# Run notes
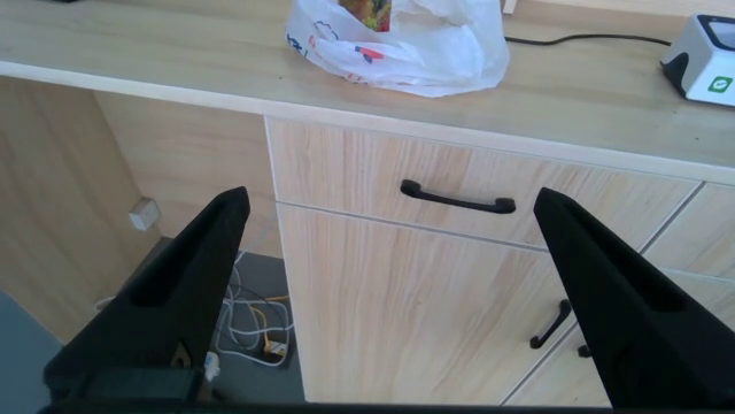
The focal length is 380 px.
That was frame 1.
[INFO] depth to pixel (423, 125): 0.381 metres
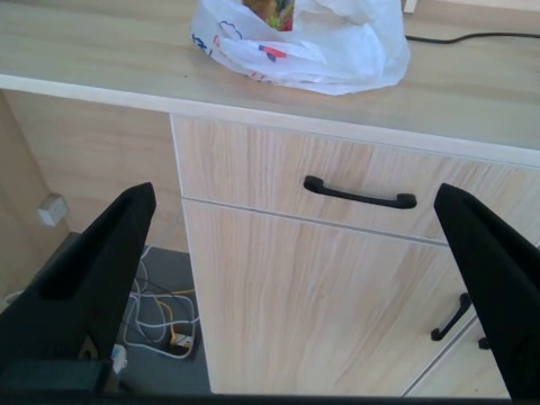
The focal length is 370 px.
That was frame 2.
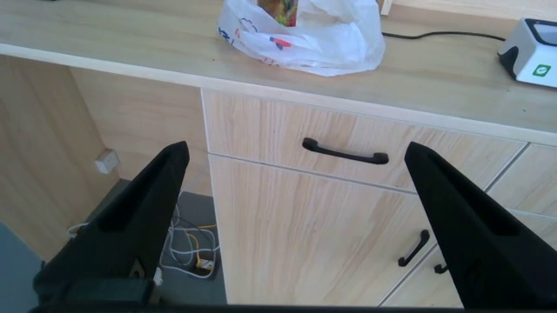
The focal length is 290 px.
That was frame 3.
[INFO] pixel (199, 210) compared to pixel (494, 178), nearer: pixel (494, 178)
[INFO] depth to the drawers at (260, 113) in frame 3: 0.422 metres
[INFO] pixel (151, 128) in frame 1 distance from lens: 1.057 metres
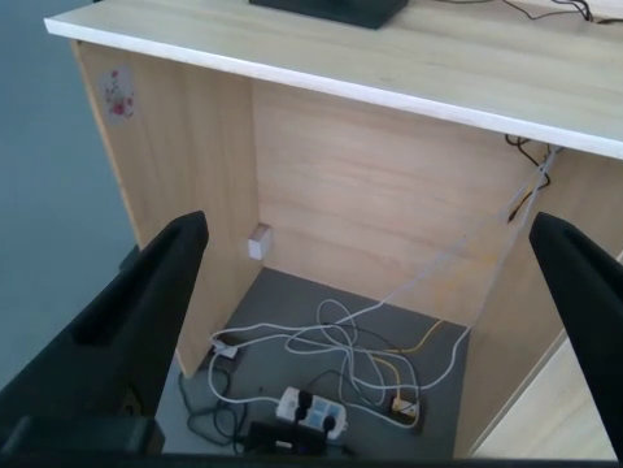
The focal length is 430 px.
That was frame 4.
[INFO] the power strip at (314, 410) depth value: 1.116 metres
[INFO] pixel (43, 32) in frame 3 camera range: 0.475 metres
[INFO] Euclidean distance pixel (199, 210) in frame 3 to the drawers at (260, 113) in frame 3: 0.989 metres
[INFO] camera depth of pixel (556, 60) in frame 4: 0.554 metres
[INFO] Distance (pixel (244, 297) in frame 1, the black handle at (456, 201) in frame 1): 1.030 metres
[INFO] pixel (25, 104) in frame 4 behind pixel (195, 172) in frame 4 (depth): 1.123 metres
